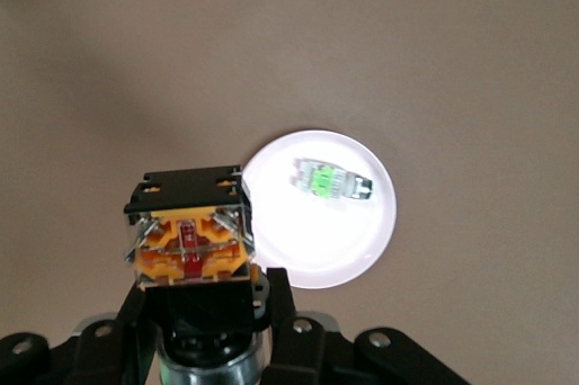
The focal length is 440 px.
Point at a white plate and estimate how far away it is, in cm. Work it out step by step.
Pixel: (327, 240)
Opposite edges: (311, 131), (334, 284)
Size in the image = sqrt((334 - 311)^2 + (284 - 131)^2) = 155 px
Actual size ≈ 18.2 cm
Distance = focal length * actual size / size in the image = 440 * 18.2 / 155 = 51.7 cm
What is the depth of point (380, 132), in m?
0.501
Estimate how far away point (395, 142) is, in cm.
50.3
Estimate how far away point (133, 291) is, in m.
0.140
